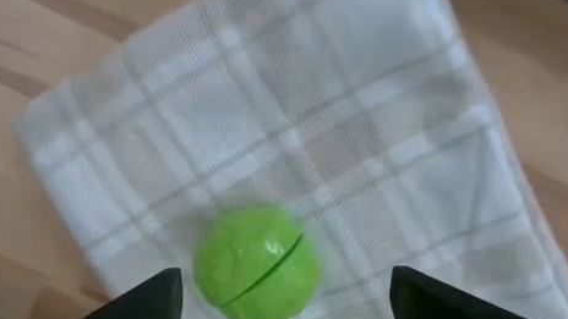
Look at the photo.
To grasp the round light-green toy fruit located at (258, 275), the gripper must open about 0.049 m.
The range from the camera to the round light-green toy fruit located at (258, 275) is 0.150 m.
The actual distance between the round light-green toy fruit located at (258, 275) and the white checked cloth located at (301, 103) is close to 0.073 m.
